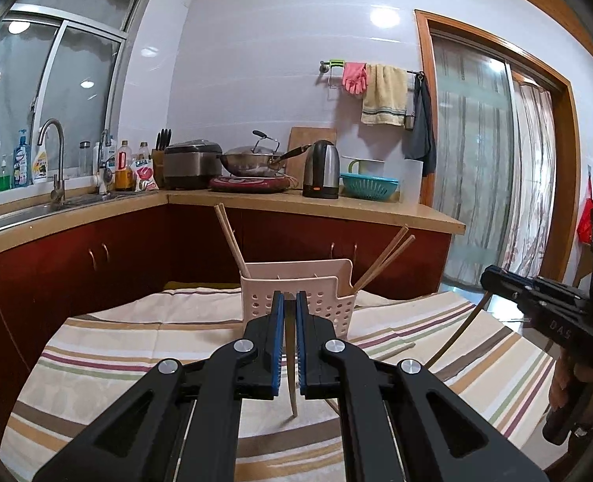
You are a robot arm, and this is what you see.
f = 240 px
(1) For the point at (x=114, y=137) and the point at (x=274, y=215), which is farther from the camera?
a: the point at (x=274, y=215) b: the point at (x=114, y=137)
Solution: b
(2) For the point at (x=344, y=266) and the point at (x=232, y=46), which is farther from the camera?
a: the point at (x=232, y=46) b: the point at (x=344, y=266)
Solution: a
(3) Checking: how far is the point at (x=439, y=68) from the point at (x=114, y=137)?
a: 305 centimetres b: 214 centimetres
Solution: b
(4) If I drew a straight line from the point at (x=344, y=266) to the point at (x=449, y=146), how long would it be?
a: 142 centimetres b: 31 centimetres c: 67 centimetres
Solution: a
